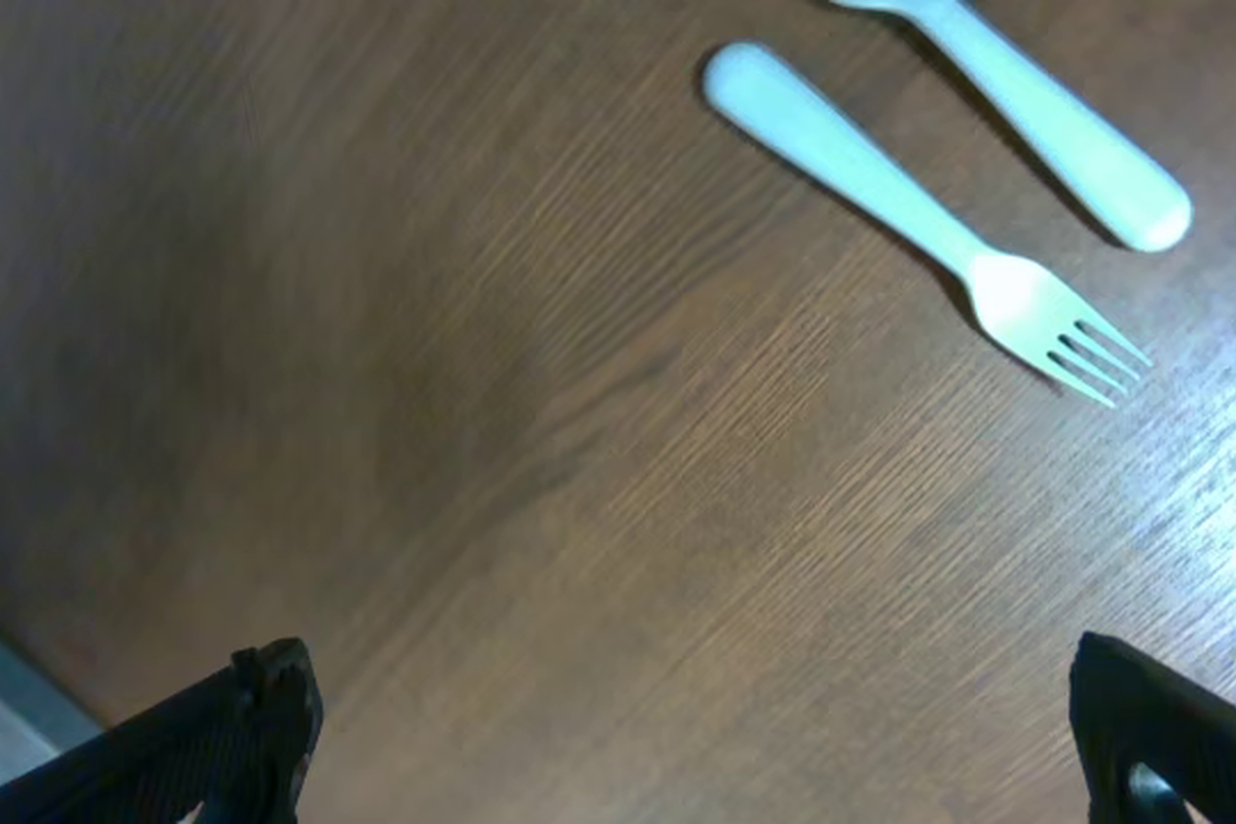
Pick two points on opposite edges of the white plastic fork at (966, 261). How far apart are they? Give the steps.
Real span ≈ 16.5 cm
Endpoints: (712, 58), (1123, 387)
Apparent span = √((1123 - 712)² + (387 - 58)²) = 526 px
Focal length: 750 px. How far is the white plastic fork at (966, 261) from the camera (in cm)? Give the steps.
Depth = focal length · real span / apparent span = 750 · 16.5 / 526 = 23.5 cm
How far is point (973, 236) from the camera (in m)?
0.226
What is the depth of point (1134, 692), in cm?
8.2
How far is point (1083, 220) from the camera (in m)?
0.228
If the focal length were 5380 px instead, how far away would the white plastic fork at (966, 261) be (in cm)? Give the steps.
Depth = focal length · real span / apparent span = 5380 · 16.5 / 526 = 168.8 cm
